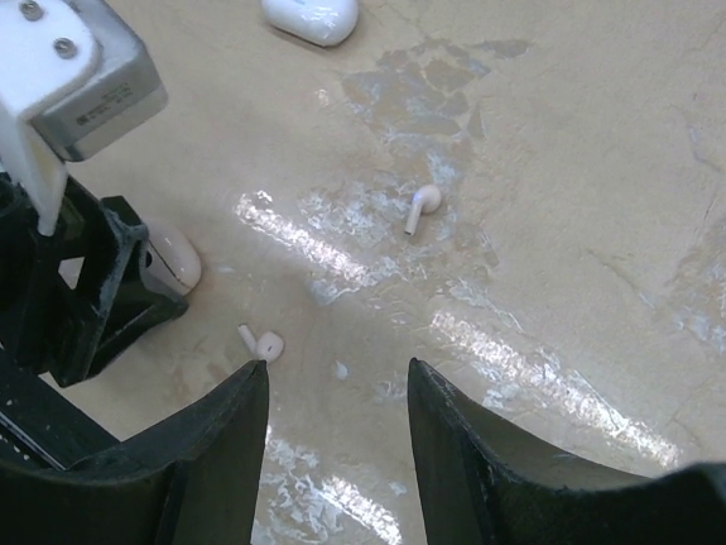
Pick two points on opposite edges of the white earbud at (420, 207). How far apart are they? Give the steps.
True span ~ 2.4 cm
Edges: (408, 220), (437, 189)
Span in pixels = sqrt((437 - 408)**2 + (220 - 189)**2) = 42 px
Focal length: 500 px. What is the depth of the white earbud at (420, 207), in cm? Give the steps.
Depth = focal length * true span / span in pixels = 500 * 2.4 / 42 = 28.6 cm
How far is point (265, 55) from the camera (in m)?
0.333
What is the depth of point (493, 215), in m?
0.285
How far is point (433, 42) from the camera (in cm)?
31.3
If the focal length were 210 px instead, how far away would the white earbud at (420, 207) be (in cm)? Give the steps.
Depth = focal length * true span / span in pixels = 210 * 2.4 / 42 = 12.0 cm
